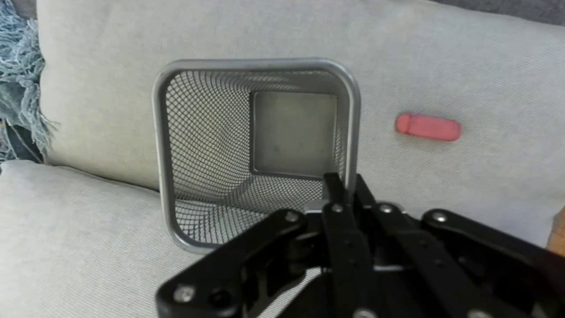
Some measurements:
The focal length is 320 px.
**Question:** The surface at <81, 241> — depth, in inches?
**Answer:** about 13.2 in

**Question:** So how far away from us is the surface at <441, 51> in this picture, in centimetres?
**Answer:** about 32.7 cm

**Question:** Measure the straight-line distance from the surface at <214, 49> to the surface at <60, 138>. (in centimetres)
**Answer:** about 22.7 cm

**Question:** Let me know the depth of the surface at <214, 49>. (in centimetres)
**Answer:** about 35.8 cm

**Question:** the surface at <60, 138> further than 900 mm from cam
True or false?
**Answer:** false

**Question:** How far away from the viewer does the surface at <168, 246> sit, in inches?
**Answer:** about 12.9 in

